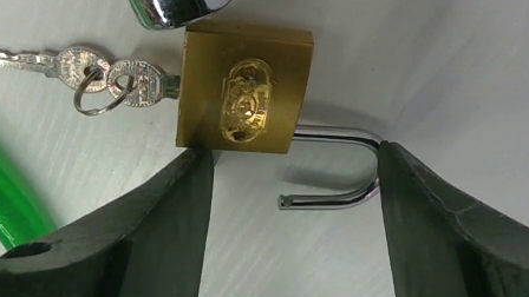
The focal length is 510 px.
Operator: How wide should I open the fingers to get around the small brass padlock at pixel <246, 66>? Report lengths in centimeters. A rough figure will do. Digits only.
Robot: 3
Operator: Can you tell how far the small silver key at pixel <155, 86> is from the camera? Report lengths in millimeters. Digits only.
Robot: 138
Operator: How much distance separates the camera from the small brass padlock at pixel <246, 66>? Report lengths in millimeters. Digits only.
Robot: 125
